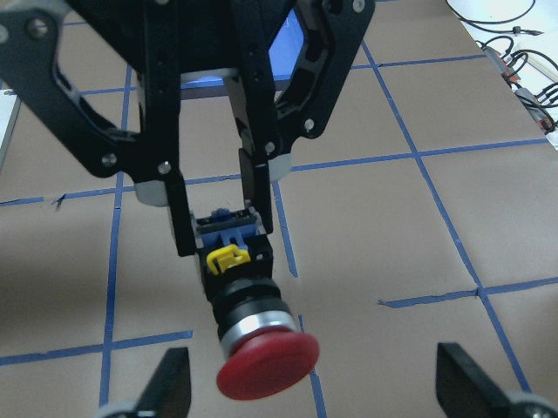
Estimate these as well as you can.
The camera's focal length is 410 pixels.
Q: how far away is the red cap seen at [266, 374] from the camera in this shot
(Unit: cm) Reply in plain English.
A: It's about 16.4cm away.
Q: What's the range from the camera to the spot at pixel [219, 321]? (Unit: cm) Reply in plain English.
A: 18.0cm, roughly.
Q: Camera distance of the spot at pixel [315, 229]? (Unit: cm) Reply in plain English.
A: Approximately 58.2cm.
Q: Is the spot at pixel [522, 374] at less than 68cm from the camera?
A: Yes.
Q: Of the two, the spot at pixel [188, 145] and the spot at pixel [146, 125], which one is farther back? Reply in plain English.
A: That's the spot at pixel [188, 145].
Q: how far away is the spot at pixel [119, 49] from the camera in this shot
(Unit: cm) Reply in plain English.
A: That's 14.3cm.
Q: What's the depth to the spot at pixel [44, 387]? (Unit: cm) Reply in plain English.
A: It's roughly 46.3cm from the lens.
